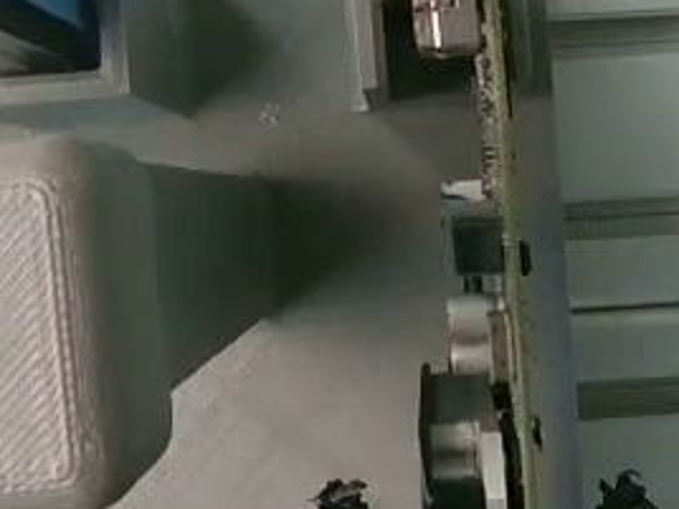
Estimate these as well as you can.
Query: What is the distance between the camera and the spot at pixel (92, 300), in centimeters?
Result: ~7.6 centimeters.
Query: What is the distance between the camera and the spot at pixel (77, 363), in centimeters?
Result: ~7.5 centimeters.
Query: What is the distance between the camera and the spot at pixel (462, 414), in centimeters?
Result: ~14.2 centimeters.
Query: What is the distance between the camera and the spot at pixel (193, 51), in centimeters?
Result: ~21.2 centimeters.
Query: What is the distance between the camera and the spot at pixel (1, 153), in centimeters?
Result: ~7.6 centimeters.
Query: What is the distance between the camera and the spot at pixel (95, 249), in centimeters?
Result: ~7.7 centimeters.
